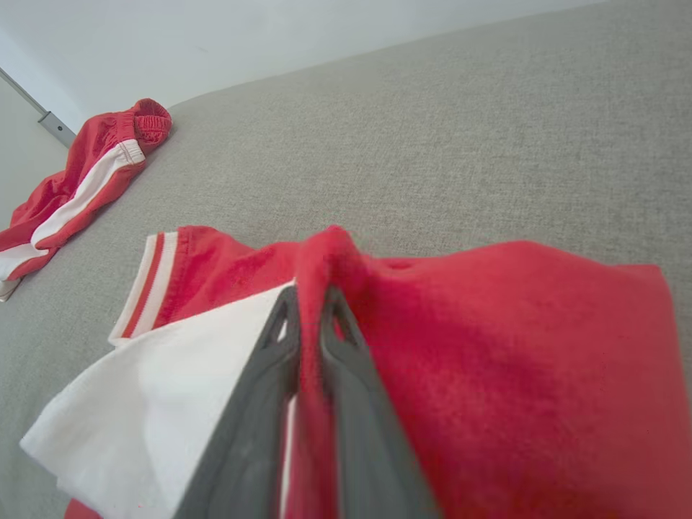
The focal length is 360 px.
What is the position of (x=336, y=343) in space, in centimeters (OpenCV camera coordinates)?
(-0.2, 1.8, 7.9)

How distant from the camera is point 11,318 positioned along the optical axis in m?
0.30

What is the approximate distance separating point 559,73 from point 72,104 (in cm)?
109.4

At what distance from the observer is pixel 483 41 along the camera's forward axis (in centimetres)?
24.7

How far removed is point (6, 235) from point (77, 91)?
0.69 m

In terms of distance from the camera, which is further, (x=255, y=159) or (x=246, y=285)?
(x=255, y=159)

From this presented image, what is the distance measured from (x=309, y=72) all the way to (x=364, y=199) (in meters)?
0.22

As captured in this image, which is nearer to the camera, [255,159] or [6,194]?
[255,159]

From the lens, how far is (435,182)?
0.17 meters

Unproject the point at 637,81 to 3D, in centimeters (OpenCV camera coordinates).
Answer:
(13.5, -8.3, 16.7)

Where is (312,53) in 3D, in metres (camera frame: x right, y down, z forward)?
(-0.048, -0.297, 0.506)

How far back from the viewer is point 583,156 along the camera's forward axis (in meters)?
0.15

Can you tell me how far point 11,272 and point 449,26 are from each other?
532 millimetres

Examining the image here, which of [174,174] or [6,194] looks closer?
[174,174]

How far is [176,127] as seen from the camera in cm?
38.8

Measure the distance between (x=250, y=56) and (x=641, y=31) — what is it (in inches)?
20.28

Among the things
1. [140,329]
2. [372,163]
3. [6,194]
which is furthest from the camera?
[6,194]

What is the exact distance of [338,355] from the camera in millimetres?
75

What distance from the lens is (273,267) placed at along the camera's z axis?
0.520 feet

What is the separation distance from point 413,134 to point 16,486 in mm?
322

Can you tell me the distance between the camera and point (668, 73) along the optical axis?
163 millimetres

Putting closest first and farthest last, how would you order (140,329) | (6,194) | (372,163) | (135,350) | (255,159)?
1. (135,350)
2. (140,329)
3. (372,163)
4. (255,159)
5. (6,194)

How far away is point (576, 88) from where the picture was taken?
0.18 meters
